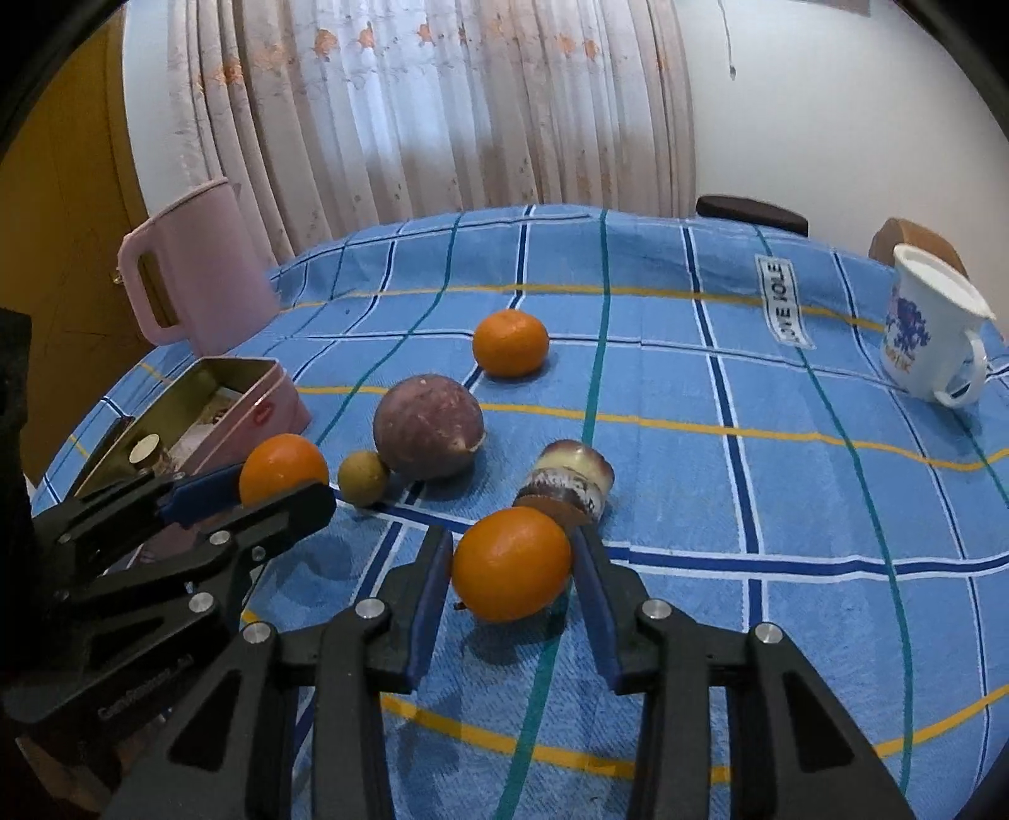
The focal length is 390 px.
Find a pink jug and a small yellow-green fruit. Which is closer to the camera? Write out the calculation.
Pink jug: pixel (196, 265), depth ≈ 31.3 cm
Small yellow-green fruit: pixel (363, 478), depth ≈ 16.7 cm
Depths: 16.7 < 31.3
Closer to the camera: small yellow-green fruit
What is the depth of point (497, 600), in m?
0.105
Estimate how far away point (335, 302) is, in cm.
39.3
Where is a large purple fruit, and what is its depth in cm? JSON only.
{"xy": [427, 426], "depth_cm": 15.7}
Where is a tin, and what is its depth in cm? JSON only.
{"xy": [215, 404], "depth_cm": 27.4}
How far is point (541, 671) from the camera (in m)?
0.114
